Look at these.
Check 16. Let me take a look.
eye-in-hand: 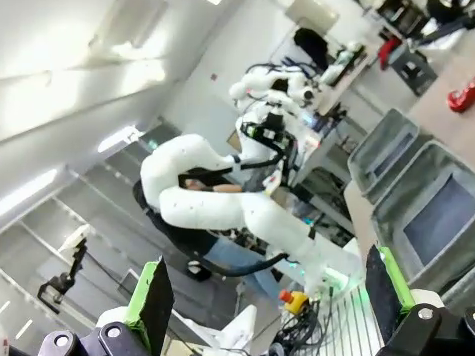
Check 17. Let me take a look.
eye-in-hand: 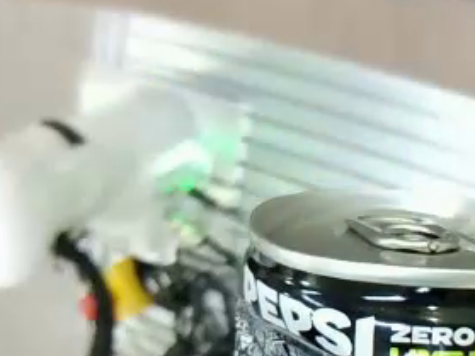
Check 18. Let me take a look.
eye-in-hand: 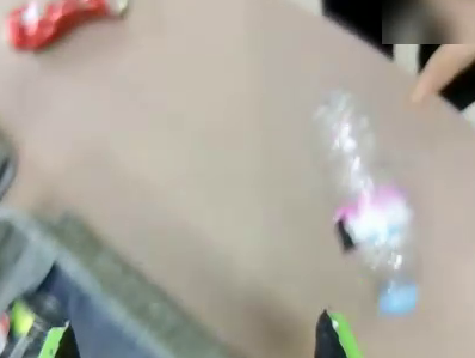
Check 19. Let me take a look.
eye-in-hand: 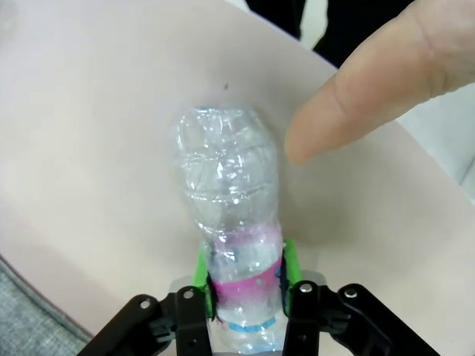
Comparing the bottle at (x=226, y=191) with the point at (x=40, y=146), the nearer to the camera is the bottle at (x=226, y=191).
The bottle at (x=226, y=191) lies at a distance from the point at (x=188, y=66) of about 0.08 m.
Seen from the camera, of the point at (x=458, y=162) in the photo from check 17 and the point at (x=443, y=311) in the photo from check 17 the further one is the point at (x=458, y=162) in the photo from check 17.
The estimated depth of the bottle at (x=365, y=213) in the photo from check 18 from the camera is 0.31 m.
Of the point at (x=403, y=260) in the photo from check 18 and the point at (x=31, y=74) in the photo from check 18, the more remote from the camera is the point at (x=31, y=74) in the photo from check 18.
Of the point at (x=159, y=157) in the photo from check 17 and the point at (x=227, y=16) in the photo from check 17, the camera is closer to the point at (x=227, y=16) in the photo from check 17.
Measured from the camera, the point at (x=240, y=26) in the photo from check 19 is 0.15 m away.
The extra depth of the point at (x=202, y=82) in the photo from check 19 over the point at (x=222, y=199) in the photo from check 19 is 0.03 m.
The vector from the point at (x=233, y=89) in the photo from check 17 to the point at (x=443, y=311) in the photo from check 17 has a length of 0.66 m.
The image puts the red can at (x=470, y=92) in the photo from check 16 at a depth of 0.73 m.
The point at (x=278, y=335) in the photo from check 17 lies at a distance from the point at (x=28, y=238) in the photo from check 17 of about 0.41 m.
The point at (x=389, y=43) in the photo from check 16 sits 5.45 m from the camera.
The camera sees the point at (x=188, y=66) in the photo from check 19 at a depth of 0.16 m.
